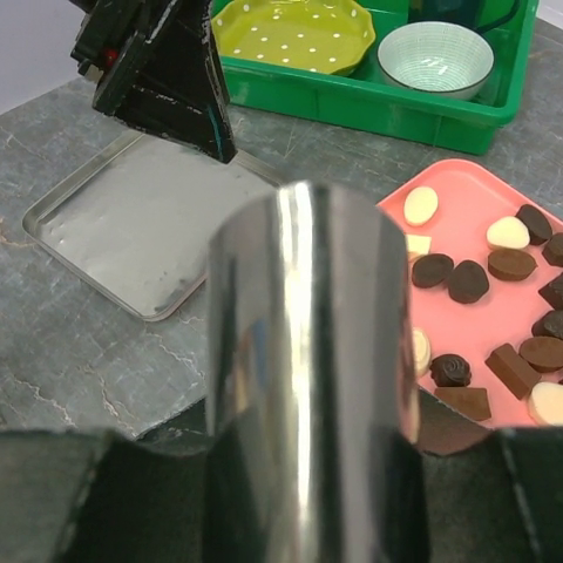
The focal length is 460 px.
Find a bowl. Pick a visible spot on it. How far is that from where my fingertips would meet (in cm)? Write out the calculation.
Where the fingertips would meet: at (320, 346), depth ≈ 14.9 cm
Bowl: at (439, 58), depth ≈ 46.8 cm
Ahead = object depth - fingertip depth = 46.8 - 14.9 = 31.9 cm
Right of the fingertips ≈ 11.8 cm
Down from the fingertips ≈ -25.1 cm
Total distance = √(ahead² + right² + down²) = √(31.9² + 11.8² + (-25.1)²) = 42.3 cm
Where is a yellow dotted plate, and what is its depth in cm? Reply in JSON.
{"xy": [311, 35], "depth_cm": 54.4}
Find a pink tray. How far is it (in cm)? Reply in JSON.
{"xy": [475, 198], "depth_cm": 41.8}
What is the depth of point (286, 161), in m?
0.455
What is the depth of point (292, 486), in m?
0.066
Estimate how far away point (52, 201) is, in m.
0.434
